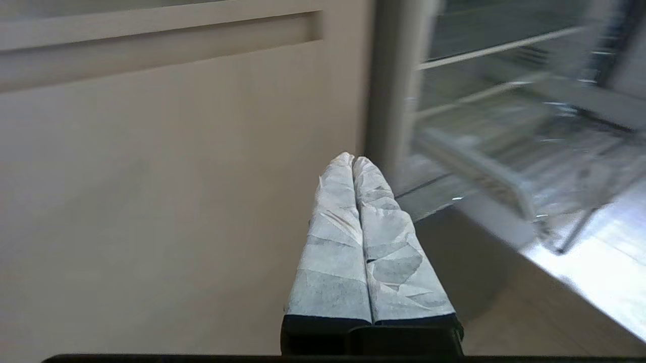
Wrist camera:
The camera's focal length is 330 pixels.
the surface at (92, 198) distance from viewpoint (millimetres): 411
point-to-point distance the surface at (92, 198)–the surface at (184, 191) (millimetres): 110
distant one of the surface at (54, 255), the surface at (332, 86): surface at (54, 255)
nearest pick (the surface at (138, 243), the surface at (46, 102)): surface at (46, 102)
